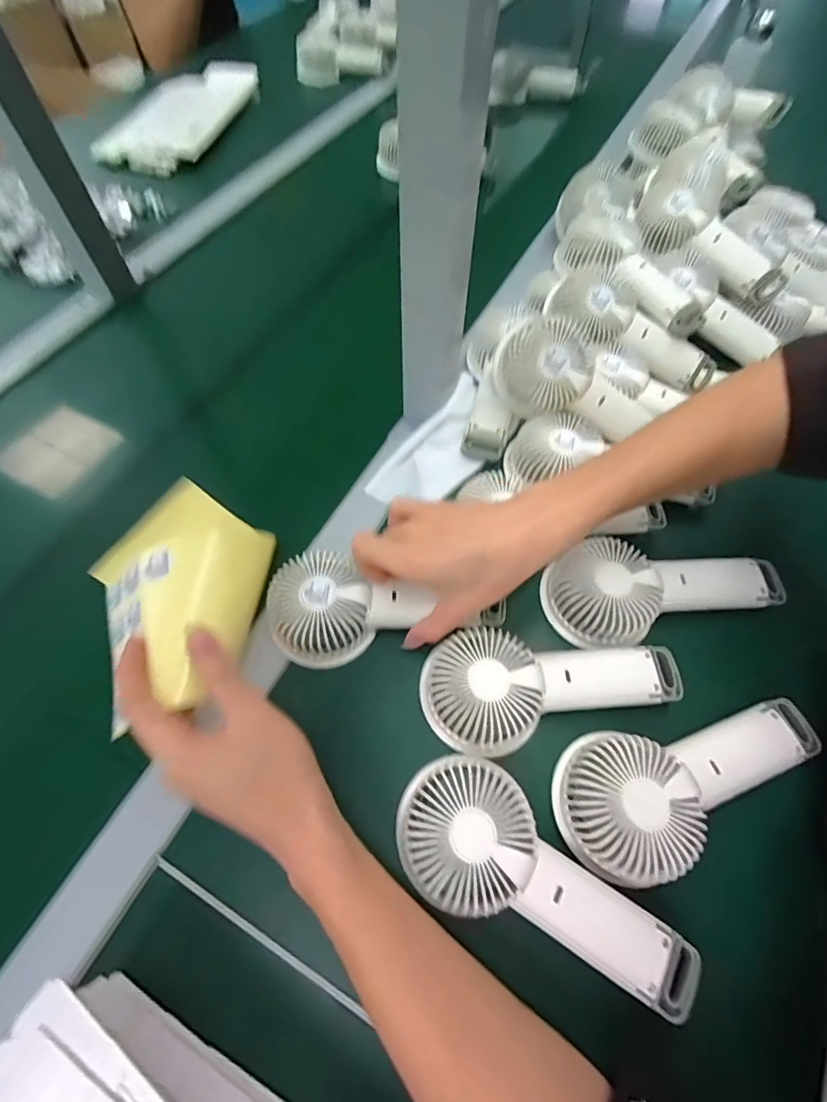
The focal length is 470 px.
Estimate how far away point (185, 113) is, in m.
0.761
